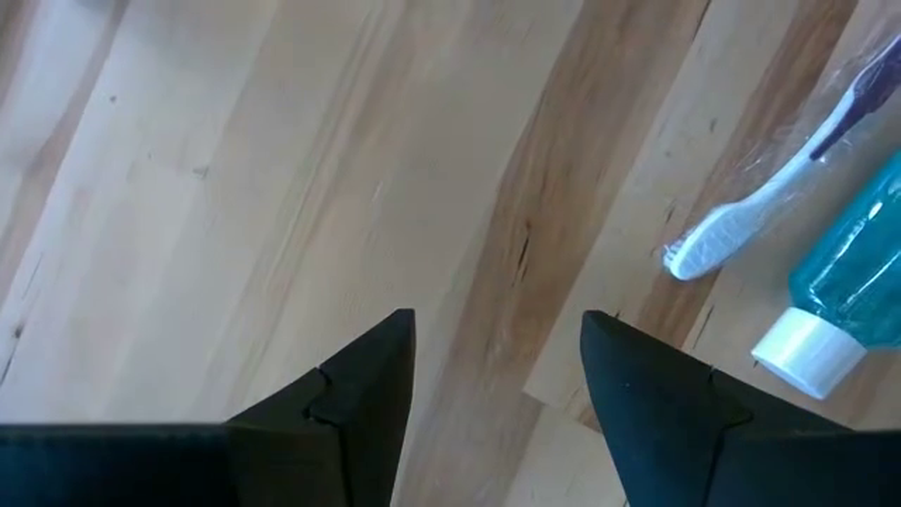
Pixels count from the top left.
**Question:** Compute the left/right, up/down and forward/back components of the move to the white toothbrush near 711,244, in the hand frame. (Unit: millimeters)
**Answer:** Right 80 mm, up 5 mm, forward 55 mm

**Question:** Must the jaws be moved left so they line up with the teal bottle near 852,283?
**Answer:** No

